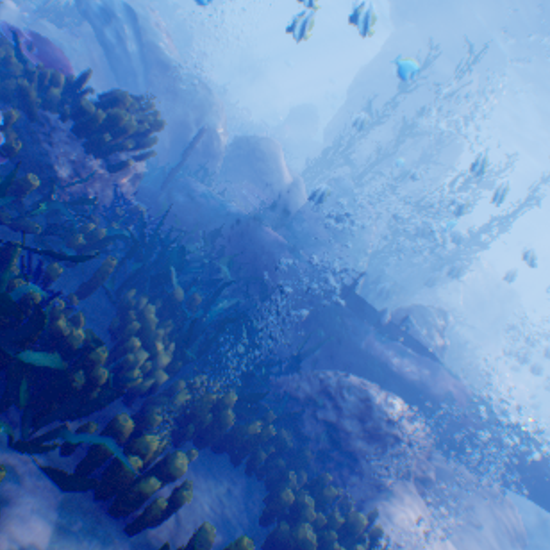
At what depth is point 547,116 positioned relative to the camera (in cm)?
3317

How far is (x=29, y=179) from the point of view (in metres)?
5.79

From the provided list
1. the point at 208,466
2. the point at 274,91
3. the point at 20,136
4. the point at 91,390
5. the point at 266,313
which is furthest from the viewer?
the point at 274,91

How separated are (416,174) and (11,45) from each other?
8208 millimetres

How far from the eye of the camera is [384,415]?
24.5 ft

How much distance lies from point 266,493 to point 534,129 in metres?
37.5

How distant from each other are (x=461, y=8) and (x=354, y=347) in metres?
25.3

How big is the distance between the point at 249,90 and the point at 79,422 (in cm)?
4163

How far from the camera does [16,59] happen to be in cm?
691

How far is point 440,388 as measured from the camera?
990 centimetres

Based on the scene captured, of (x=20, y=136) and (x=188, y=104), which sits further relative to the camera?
(x=188, y=104)

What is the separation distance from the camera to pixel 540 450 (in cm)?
1000

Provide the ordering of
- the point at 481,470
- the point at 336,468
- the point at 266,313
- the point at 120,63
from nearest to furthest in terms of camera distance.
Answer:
the point at 336,468 → the point at 266,313 → the point at 481,470 → the point at 120,63

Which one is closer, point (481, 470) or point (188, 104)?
point (481, 470)

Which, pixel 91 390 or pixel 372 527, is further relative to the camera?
pixel 372 527

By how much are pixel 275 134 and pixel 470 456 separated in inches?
1046

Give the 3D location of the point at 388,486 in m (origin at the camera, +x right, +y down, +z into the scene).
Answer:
(1.49, 2.73, 7.82)

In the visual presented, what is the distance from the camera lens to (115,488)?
4.70m

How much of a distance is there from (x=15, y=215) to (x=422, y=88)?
2662cm

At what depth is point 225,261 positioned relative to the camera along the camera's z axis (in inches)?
330

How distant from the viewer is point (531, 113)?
35097mm

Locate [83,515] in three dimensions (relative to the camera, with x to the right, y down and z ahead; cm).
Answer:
(-146, 179, 453)

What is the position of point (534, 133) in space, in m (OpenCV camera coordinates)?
(17.63, -9.77, 38.04)
